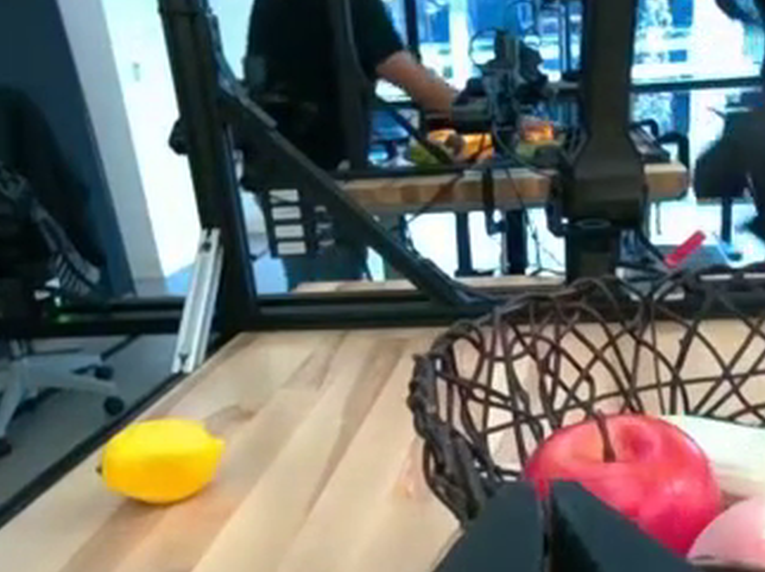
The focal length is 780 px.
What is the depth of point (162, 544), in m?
0.434
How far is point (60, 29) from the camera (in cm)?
356.5
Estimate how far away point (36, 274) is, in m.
0.821
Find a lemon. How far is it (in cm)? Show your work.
Pixel: (162, 454)
Edges: (103, 460), (217, 460)
Span in the image = 217 - 103 = 114 px
Real span ≈ 6.5 cm
Depth = focal length · real span / span in the image = 780 · 6.5 / 114 = 44.5 cm
